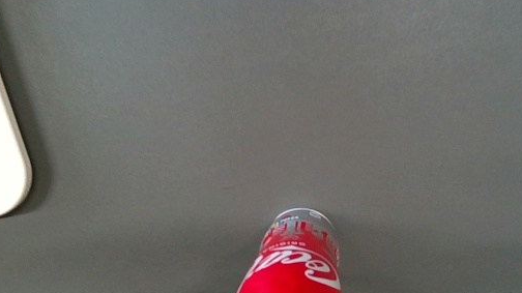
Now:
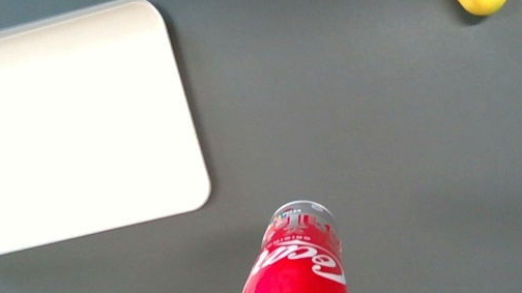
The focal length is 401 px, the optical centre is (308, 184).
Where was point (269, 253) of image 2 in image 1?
moved
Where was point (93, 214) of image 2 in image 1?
out of view
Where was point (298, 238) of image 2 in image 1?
moved
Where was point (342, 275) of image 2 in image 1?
moved
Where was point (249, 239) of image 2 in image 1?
[97, 263]
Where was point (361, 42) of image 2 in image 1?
out of view
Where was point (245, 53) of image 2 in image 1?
out of view
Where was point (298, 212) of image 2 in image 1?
moved
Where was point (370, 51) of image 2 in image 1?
out of view
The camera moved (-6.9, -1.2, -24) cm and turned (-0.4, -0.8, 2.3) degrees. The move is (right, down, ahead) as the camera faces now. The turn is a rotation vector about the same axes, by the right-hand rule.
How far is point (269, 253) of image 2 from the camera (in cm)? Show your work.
Match in image 1: it moved, so can't triangulate
Depth ≈ 17.8 cm
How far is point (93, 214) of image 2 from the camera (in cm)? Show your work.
Match in image 1: out of view, so can't triangulate
Depth ≈ 52.2 cm
